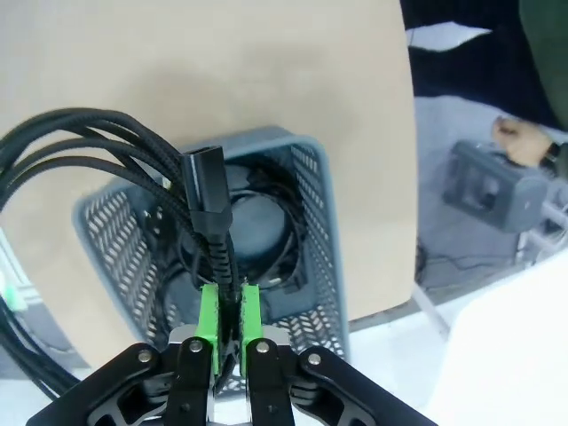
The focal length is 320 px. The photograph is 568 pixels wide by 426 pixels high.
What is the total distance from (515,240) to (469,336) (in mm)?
1482

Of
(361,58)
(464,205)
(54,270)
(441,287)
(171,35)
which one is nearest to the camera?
(171,35)

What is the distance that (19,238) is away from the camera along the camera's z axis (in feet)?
1.145

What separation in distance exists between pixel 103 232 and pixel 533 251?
236.9cm

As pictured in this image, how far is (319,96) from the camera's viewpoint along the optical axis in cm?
35.1

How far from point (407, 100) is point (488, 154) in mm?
1127

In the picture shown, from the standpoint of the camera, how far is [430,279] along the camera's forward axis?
5.383ft

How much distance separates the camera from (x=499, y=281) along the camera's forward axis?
69.69 inches

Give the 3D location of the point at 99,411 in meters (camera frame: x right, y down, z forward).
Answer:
(-0.051, 0.052, 0.068)

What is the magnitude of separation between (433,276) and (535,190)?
2.476ft

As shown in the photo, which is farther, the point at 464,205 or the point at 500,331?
the point at 464,205

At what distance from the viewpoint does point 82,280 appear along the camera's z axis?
1.295 feet

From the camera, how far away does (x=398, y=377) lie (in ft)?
4.363

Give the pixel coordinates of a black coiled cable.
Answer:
(85,155)

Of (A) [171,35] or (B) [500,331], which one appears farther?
(B) [500,331]

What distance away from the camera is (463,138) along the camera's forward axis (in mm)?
1316

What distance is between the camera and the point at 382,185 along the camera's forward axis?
41.4cm

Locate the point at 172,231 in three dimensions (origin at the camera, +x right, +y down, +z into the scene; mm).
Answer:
(-127, 12, 355)
